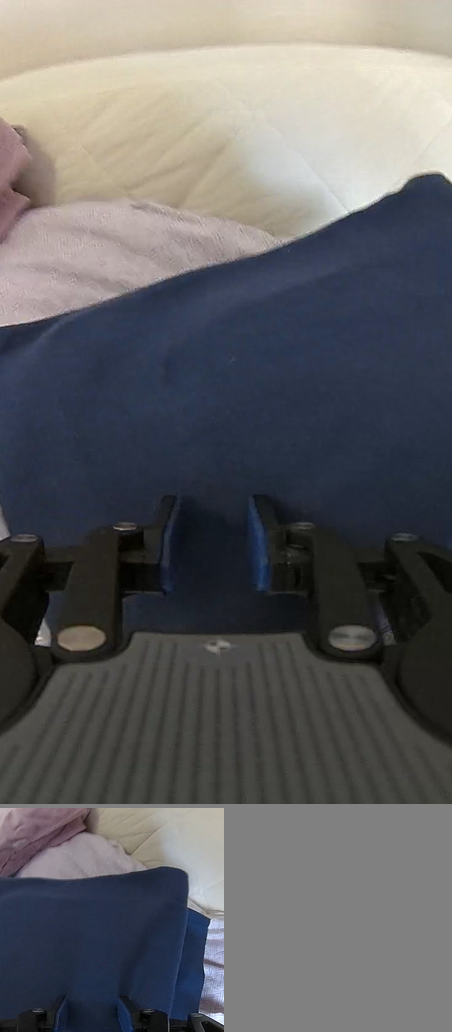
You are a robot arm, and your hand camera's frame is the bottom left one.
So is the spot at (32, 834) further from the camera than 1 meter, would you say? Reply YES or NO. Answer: NO
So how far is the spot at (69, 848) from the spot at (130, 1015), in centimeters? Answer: 49.7
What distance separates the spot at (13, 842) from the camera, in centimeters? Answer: 50.5
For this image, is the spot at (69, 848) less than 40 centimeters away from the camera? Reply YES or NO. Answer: NO
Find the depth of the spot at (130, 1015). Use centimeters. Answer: 9.4
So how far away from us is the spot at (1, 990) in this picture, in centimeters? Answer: 15.4
